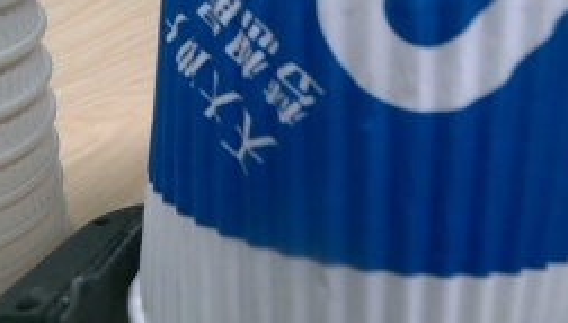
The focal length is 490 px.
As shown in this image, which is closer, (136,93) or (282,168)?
(282,168)

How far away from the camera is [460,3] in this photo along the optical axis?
3.8 centimetres

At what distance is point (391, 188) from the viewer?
0.043 m

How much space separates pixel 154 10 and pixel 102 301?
1.280ft

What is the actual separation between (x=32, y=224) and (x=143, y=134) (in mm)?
113

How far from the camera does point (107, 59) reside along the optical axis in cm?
34.0

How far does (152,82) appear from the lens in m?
0.326

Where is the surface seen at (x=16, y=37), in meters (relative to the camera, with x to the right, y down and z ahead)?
(-0.073, -0.033, 0.140)

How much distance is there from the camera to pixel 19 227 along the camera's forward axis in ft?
0.548

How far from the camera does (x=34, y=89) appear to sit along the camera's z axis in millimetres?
152

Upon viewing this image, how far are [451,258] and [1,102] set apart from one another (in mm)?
138

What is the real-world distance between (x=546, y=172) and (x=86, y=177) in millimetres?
231

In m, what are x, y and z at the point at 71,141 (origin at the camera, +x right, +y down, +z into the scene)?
(-0.110, -0.010, 0.262)

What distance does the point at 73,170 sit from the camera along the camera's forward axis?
24.4 cm

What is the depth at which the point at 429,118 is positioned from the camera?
0.136ft

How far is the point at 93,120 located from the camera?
0.281 m

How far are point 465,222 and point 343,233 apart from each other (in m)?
0.011

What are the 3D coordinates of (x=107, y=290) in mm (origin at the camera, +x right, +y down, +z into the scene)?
(-26, 19, 73)

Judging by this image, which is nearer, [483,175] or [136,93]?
[483,175]
